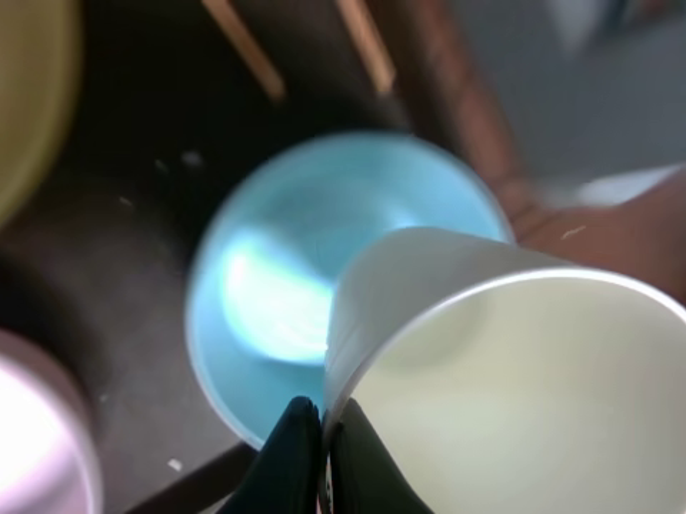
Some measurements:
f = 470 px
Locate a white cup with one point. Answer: <529, 386>
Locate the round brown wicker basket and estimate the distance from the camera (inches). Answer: I can't see the round brown wicker basket here.
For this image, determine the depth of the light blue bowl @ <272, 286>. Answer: approx. 7.5 inches
